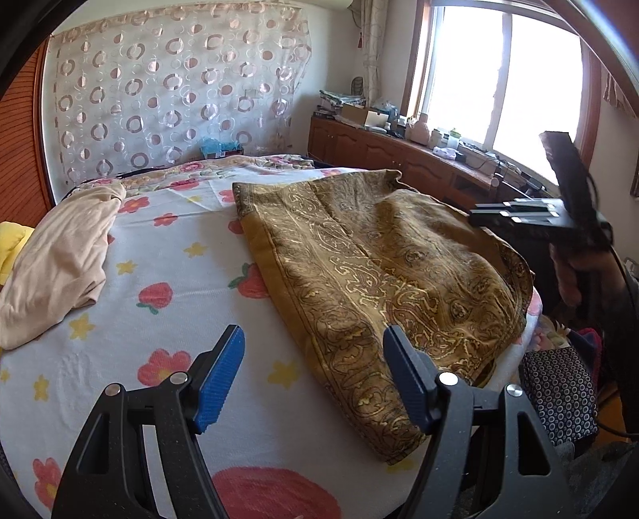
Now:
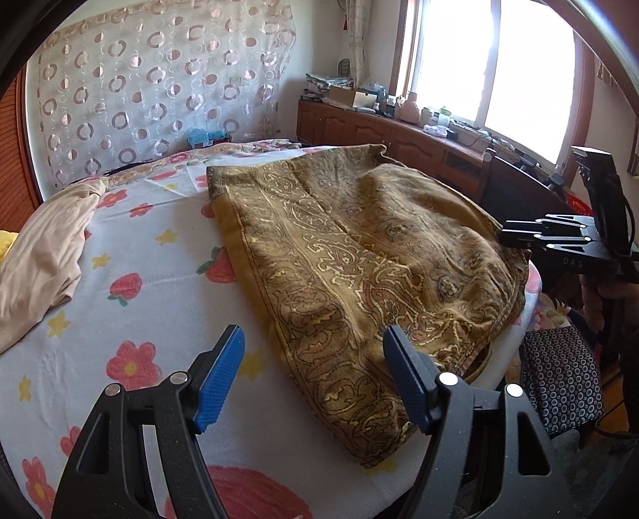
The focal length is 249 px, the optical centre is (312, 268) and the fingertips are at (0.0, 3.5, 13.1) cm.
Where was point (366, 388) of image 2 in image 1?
[392, 395]
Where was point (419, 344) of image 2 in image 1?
[435, 358]
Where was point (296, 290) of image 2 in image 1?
[329, 309]
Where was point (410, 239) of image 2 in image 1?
[426, 265]
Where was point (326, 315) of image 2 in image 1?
[357, 332]
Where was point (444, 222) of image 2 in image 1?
[455, 249]
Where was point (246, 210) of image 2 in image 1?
[277, 230]
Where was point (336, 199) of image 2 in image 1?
[357, 223]
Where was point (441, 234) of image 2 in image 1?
[453, 260]
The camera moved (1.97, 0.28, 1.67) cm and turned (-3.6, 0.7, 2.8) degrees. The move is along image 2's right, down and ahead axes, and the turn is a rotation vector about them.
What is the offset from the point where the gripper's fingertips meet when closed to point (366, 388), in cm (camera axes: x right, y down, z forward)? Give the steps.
In image 1: (392, 395)
Lens distortion: too large to triangulate
Depth by eye ≈ 10.2 cm
Right of the camera ≈ 2.5 cm
Down from the camera ≈ 5.5 cm
From the fingertips = (right, down, depth) - fingertips = (2.5, 5.5, 10.2) - (0.0, 3.5, 13.1) = (2.5, 2.0, -2.9) cm
Between the fingers? maybe
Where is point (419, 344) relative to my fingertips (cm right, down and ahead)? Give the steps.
In image 1: (435, 358)
Lens distortion: too large to triangulate
Depth by eye ≈ 13.2 cm
Right of the camera ≈ 6.3 cm
Down from the camera ≈ 4.5 cm
From the fingertips = (right, down, depth) - fingertips = (6.3, 4.5, 13.2) - (0.0, 3.5, 13.1) = (6.3, 1.0, 0.1) cm
Between the fingers? no
